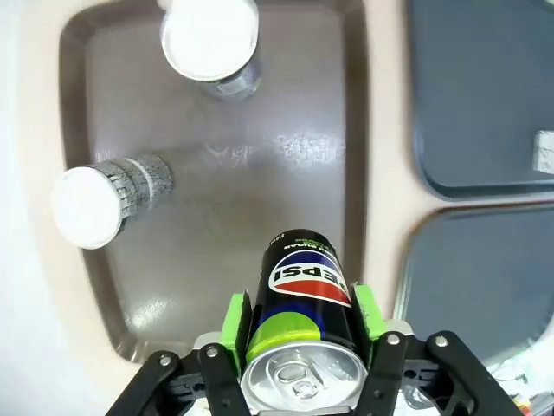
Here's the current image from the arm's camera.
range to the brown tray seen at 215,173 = 0.285 metres
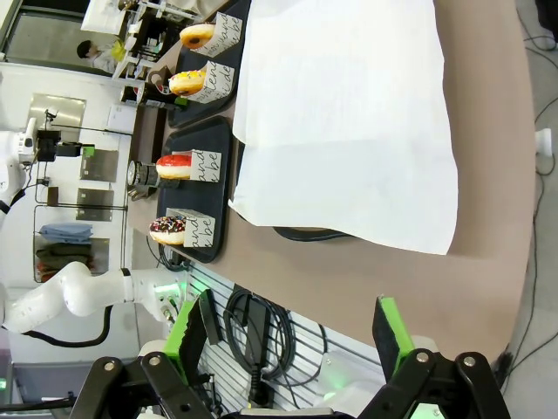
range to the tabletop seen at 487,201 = 0.221 metres
